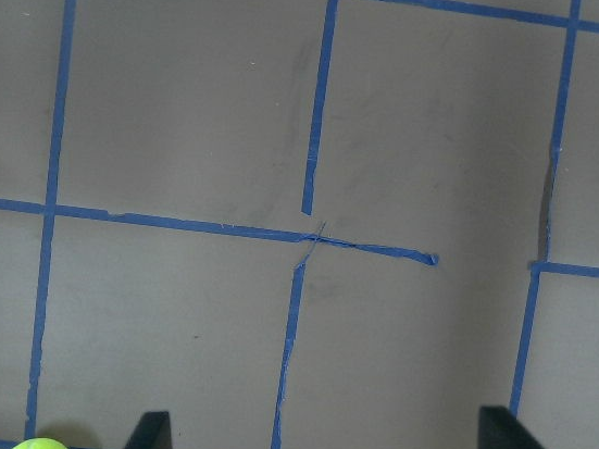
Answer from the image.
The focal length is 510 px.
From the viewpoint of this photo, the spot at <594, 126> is 511 mm away.
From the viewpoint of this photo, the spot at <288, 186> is 492 mm away.
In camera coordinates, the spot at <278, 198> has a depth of 492 mm.
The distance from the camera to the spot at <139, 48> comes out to 473 mm.
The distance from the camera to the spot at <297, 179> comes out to 492 mm.
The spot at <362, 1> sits 487 mm from the camera.
